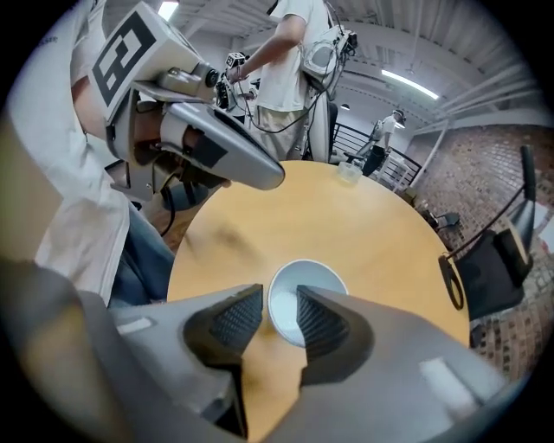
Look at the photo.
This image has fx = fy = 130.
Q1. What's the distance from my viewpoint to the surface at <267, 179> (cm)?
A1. About 11 centimeters.

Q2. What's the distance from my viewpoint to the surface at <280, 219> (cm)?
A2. About 29 centimeters.

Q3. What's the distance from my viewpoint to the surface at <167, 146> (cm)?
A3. About 7 centimeters.

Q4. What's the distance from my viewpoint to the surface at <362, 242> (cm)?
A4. About 28 centimeters.

